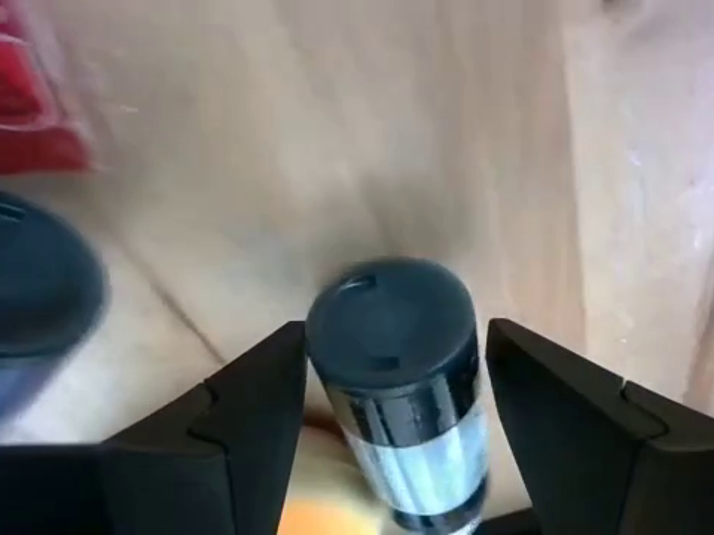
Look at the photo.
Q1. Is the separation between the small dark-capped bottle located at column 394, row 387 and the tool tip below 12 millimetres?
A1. No

